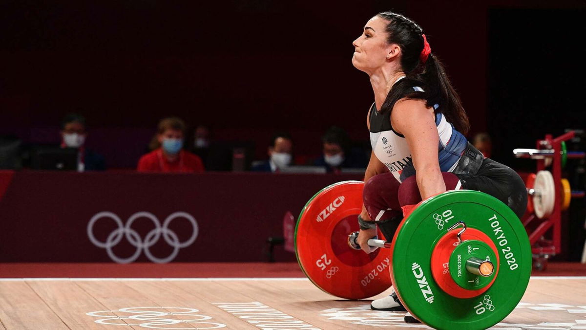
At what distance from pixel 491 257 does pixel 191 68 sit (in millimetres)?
14296

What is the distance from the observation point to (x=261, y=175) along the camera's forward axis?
39.3 feet

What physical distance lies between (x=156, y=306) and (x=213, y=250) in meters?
4.49

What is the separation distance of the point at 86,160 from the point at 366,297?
670 centimetres

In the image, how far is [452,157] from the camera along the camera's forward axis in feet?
20.7

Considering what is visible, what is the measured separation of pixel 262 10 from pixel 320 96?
1.27 m

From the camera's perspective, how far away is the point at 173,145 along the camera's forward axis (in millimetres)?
13586

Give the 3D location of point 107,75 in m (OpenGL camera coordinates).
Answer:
(-2.16, 1.04, -19.45)

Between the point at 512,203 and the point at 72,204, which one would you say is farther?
the point at 72,204

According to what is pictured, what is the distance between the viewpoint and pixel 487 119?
19917 millimetres

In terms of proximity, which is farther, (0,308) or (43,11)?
(43,11)

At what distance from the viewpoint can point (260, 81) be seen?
1996 cm

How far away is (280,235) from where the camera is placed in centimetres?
1188

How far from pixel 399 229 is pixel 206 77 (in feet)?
47.1

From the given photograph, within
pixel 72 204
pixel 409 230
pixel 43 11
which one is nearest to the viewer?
pixel 409 230

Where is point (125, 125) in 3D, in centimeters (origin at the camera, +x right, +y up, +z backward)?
(-195, 45, -1945)

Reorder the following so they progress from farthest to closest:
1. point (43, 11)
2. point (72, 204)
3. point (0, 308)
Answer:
point (43, 11) > point (72, 204) > point (0, 308)

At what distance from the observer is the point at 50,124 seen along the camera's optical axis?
19.1m

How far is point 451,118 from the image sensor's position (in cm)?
640

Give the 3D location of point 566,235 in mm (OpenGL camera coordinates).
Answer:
(2038, -528, -12508)

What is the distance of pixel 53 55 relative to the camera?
19208 mm

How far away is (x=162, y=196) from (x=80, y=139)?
2571 mm

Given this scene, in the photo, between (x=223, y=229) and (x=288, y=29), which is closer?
(x=223, y=229)
